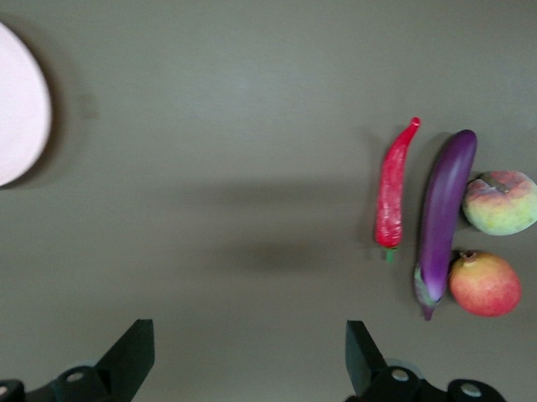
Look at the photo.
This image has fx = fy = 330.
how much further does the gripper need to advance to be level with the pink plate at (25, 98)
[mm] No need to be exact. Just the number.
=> 217
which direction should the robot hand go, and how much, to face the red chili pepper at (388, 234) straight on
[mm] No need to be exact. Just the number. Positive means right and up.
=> 155, 5
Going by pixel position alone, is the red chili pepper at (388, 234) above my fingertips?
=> yes
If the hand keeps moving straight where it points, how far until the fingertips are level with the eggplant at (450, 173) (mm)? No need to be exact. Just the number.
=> 220
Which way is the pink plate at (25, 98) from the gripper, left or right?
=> left
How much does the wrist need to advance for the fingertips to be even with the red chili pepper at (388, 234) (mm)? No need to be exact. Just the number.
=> 238
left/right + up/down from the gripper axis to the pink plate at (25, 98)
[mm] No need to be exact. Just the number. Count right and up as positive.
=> -269, 165
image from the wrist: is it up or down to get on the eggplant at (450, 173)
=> up
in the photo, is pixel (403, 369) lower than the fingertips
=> yes
